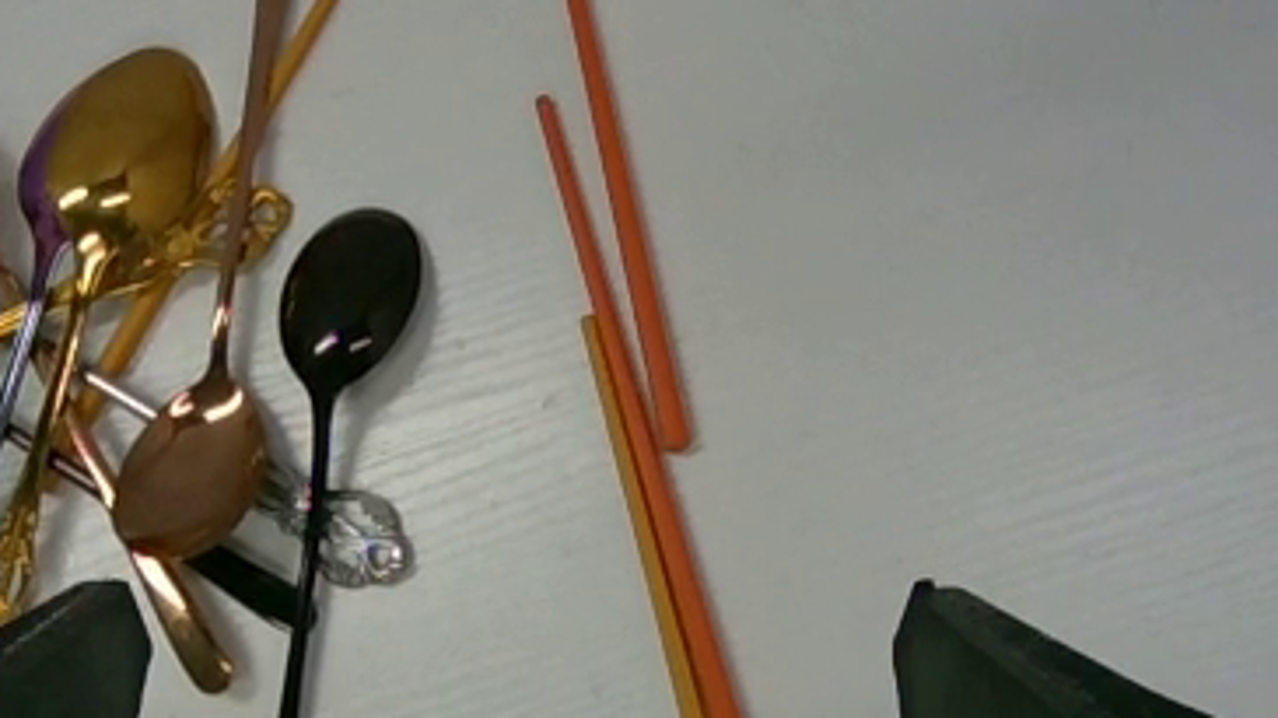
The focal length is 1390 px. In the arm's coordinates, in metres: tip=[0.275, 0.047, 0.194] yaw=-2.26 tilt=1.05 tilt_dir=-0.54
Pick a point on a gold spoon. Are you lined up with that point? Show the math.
Gold spoon: pixel (190, 478)
Spot straight below the gripper: (726, 646)
Gap right in the picture ≈ -0.133 m
Gap up in the picture ≈ 0.043 m
Picture right, in the arm's axes = (cos(yaw), sin(yaw)) = (cos(-2.26), sin(-2.26)) = (-0.636, -0.772)
Picture up, in the arm's axes = (-sin(yaw), cos(yaw)) = (0.772, -0.636)
Move = gap right × picture right + gap up × picture up = -0.133 × (-0.636, -0.772) + 0.043 × (0.772, -0.636) = (0.118, 0.075) m
Target = tip + move = (0.275, 0.047) + (0.118, 0.075) = (0.393, 0.122) m
Distance to move = √(0.118² + 0.075²) = 0.140 m
Lined up (within 0.02 m)? 0.140 ≥ 0.02, so no
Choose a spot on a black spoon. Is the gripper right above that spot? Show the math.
Black spoon: pixel (355, 278)
Spot straight below the gripper: (726, 646)
Gap right in the picture ≈ -0.094 m
Gap up in the picture ≈ 0.097 m
Picture right, in the arm's axes = (cos(yaw), sin(yaw)) = (cos(-2.26), sin(-2.26)) = (-0.636, -0.772)
Picture up, in the arm's axes = (-sin(yaw), cos(yaw)) = (0.772, -0.636)
Move = gap right × picture right + gap up × picture up = -0.094 × (-0.636, -0.772) + 0.097 × (0.772, -0.636) = (0.135, 0.011) m
Target = tip + move = (0.275, 0.047) + (0.135, 0.011) = (0.410, 0.058) m
Distance to move = √(0.135² + 0.011²) = 0.135 m
Lined up (within 0.02 m)? 0.135 ≥ 0.02, so no
